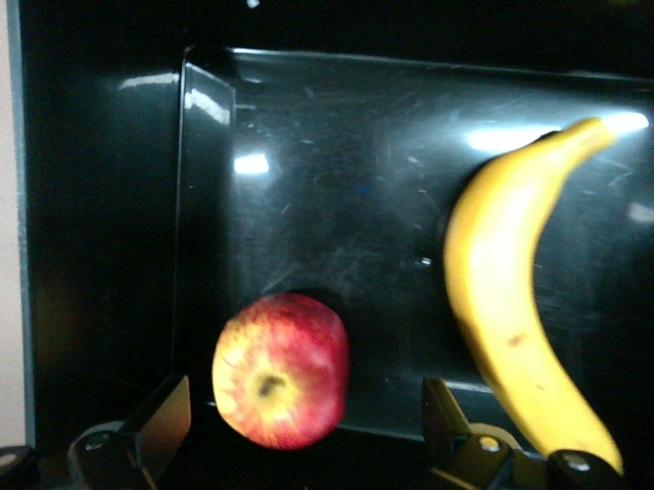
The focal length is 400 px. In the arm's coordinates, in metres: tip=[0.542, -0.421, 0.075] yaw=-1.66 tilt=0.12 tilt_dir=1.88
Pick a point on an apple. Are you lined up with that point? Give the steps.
Apple: at (282, 371)
Where the gripper would land: (309, 387)
Gap right in the picture ≈ -0.013 m
Gap up in the picture ≈ 0.007 m
Picture right, in the arm's axes = (cos(yaw), sin(yaw)) = (cos(-1.66), sin(-1.66)) = (-0.089, -0.996)
Picture up, in the arm's axes = (-sin(yaw), cos(yaw)) = (0.996, -0.089)
Move = gap right × picture right + gap up × picture up = -0.013 × (-0.089, -0.996) + 0.007 × (0.996, -0.089) = (0.008, 0.012) m
New position = tip + move = (0.542, -0.421) + (0.008, 0.012) = (0.550, -0.409) m
Length of the move = √(0.008² + 0.012²) = 0.014 m
Lined up (within 0.02 m)? 0.014 < 0.02, so yes
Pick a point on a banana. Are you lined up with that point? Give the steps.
Banana: at (506, 307)
Where the gripper would land: (309, 387)
Gap right in the picture ≈ 0.090 m
Gap up in the picture ≈ 0.030 m
Picture right, in the arm's axes = (cos(yaw), sin(yaw)) = (cos(-1.66), sin(-1.66)) = (-0.089, -0.996)
Picture up, in the arm's axes = (-sin(yaw), cos(yaw)) = (0.996, -0.089)
Move = gap right × picture right + gap up × picture up = 0.090 × (-0.089, -0.996) + 0.030 × (0.996, -0.089) = (0.022, -0.092) m
New position = tip + move = (0.542, -0.421) + (0.022, -0.092) = (0.564, -0.513) m
Length of the move = √(0.022² + (-0.092)²) = 0.095 m
Lined up (within 0.02 m)? 0.095 ≥ 0.02, so no
